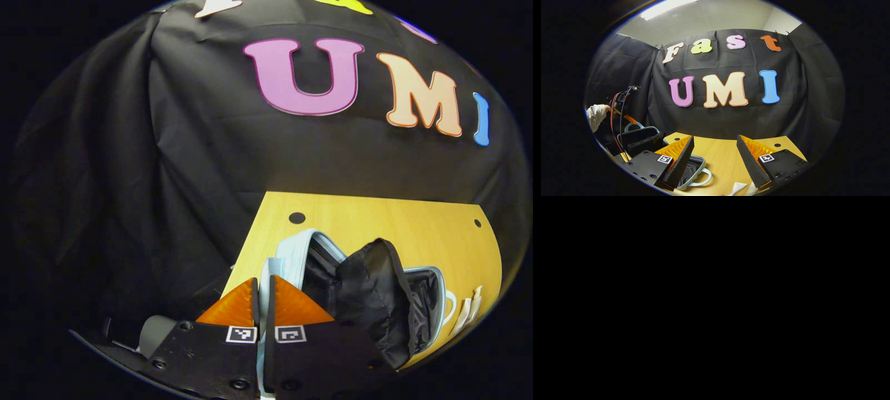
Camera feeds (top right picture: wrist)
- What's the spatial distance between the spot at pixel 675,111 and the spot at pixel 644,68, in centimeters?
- 76.8 cm
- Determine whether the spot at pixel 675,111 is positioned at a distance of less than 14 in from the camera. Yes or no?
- No
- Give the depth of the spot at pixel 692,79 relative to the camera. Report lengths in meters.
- 0.772 m
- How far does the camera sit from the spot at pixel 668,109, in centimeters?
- 83.9 cm
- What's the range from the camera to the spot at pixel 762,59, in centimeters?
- 65.5 cm
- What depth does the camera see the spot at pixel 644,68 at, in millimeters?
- 761 mm
